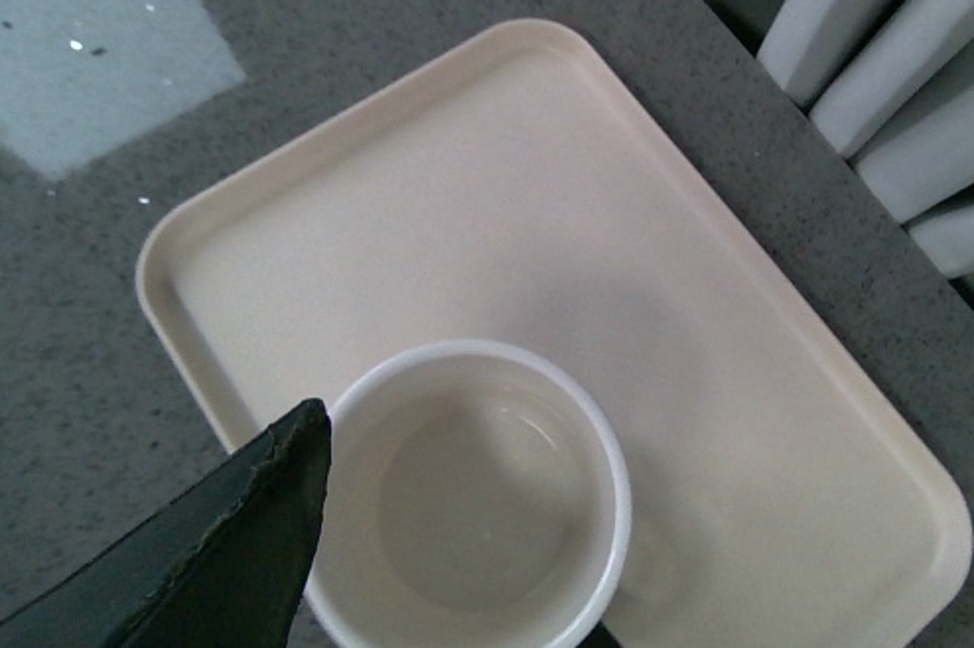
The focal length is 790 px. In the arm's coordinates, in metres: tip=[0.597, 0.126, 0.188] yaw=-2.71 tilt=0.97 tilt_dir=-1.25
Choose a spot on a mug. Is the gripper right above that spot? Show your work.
Mug: at (476, 536)
Going straight down, the gripper lands at: (511, 550)
Error right in the picture ≈ -0.013 m
Error up in the picture ≈ 0.005 m
Picture right, in the arm's axes = (cos(yaw), sin(yaw)) = (cos(-2.71), sin(-2.71)) = (-0.908, -0.418)
Picture up, in the arm's axes = (-sin(yaw), cos(yaw)) = (0.418, -0.908)
Move = error right × picture right + error up × picture up = -0.013 × (-0.908, -0.418) + 0.005 × (0.418, -0.908) = (0.014, 0.001) m
Target = tip + move = (0.597, 0.126) + (0.014, 0.001) = (0.611, 0.127) m
Distance to move = √(0.014² + 0.001²) = 0.014 m
Lined up (within 0.02 m)? 0.014 < 0.02, so yes
